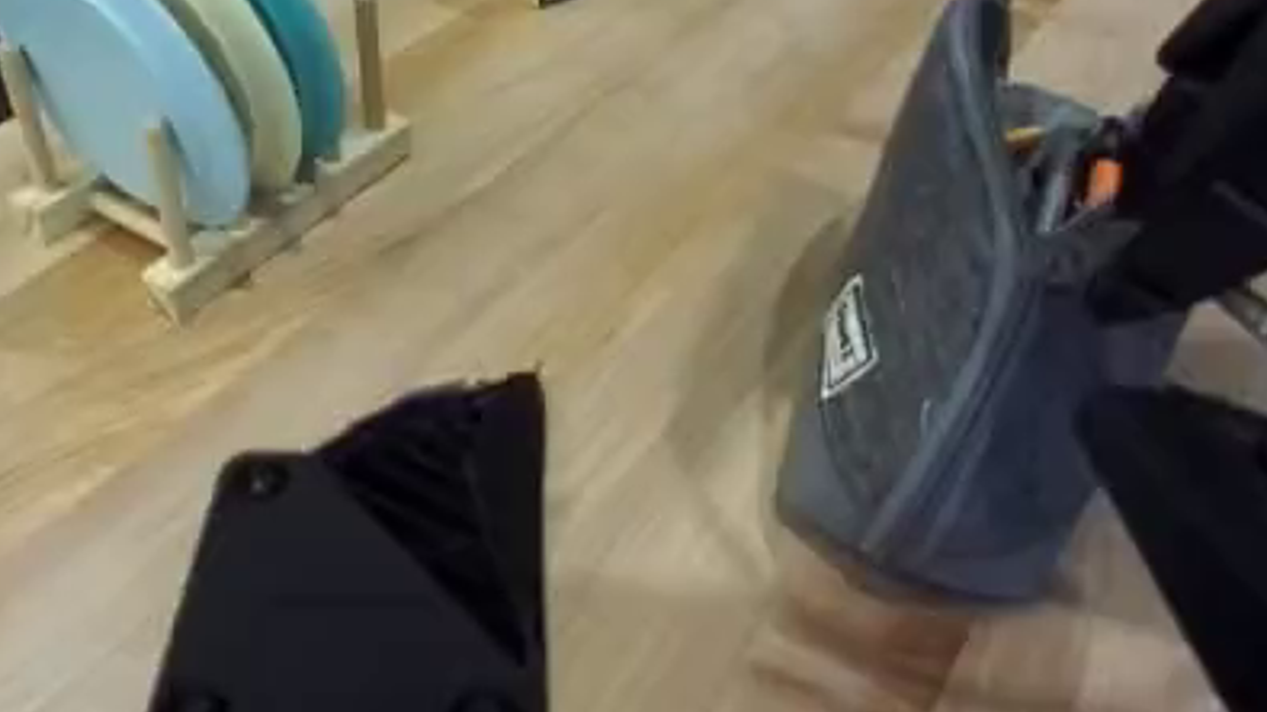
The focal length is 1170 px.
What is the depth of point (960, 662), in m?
0.31
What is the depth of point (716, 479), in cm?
35.6
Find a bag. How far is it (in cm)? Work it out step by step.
Location: (931, 476)
Edges: (851, 247), (1163, 366)
Span in pixels = sqrt((1163 - 851)^2 + (366 - 247)^2) = 334 px
True span ≈ 9.0 cm
Depth = focal length * true span / span in pixels = 1170 * 9.0 / 334 = 31.5 cm
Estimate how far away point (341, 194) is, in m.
0.44
